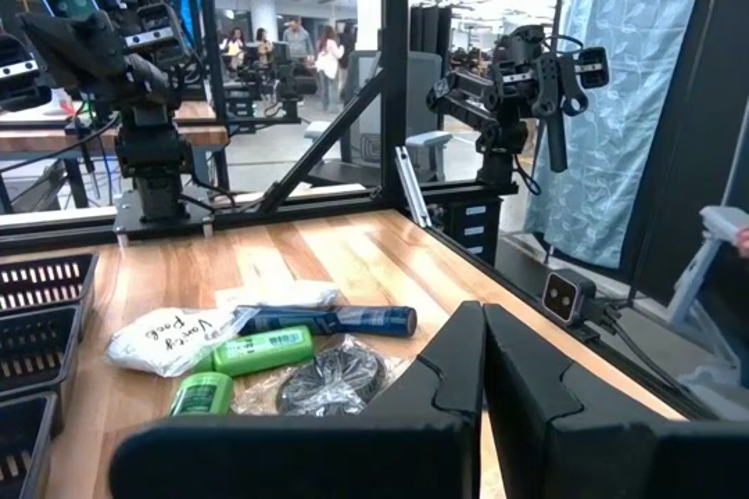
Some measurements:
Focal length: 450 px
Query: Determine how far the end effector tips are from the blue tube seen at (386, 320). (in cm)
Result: 34.2 cm.
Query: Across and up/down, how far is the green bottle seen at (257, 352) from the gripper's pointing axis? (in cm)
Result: 16.7 cm left, then 15.5 cm down.
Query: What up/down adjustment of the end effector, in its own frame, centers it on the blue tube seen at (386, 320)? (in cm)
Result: 15.8 cm down.
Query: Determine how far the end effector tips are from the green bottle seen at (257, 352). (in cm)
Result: 32.5 cm.
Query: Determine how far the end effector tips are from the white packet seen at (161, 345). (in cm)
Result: 37.1 cm.
